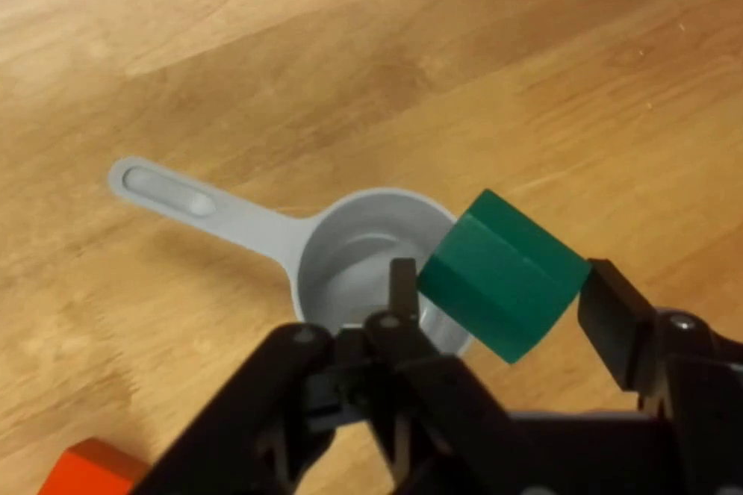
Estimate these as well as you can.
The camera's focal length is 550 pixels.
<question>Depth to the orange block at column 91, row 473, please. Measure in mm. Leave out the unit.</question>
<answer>231</answer>
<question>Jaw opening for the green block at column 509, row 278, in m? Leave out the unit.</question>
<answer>0.039</answer>
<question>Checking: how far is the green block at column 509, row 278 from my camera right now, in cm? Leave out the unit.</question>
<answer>15.6</answer>
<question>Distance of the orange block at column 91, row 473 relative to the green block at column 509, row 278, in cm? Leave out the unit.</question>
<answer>19.8</answer>
